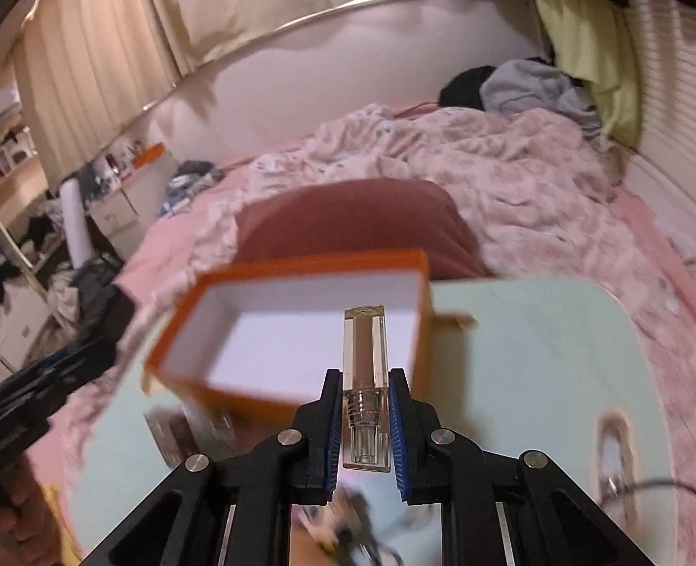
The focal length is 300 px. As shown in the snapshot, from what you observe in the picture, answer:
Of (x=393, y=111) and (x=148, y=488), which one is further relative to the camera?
(x=393, y=111)

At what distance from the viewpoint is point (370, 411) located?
10.2 cm

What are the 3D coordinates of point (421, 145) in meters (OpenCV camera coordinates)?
(0.195, -0.378, 0.757)

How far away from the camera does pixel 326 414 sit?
8.4 cm

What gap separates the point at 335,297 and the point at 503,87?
3.144 ft

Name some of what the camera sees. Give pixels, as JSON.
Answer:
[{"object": "clear lip gloss tube", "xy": [363, 359]}]

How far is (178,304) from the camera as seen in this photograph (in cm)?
28.1

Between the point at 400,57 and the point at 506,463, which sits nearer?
the point at 506,463

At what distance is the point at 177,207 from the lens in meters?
1.263

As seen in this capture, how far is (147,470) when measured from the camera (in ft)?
0.691

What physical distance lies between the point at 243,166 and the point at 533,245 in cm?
132.0

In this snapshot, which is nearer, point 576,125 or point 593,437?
point 593,437

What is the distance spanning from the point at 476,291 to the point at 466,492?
0.786 ft

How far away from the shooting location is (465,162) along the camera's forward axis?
55.6cm

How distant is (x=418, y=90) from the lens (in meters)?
1.036

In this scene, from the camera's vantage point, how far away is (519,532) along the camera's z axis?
1.59 inches

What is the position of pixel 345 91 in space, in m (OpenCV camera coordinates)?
(-0.021, -0.799, 1.090)

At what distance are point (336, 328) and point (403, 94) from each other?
115.3cm
